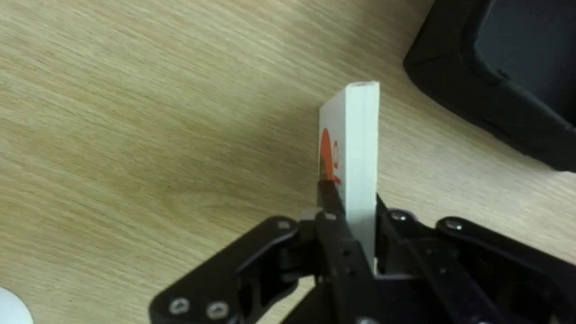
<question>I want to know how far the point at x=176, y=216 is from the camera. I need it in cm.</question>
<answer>21.4 centimetres</answer>
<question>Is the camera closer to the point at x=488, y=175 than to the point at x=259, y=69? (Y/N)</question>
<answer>N</answer>
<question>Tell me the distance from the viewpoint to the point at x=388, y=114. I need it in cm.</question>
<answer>22.9 centimetres</answer>
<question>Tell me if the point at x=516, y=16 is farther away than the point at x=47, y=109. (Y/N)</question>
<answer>Y</answer>
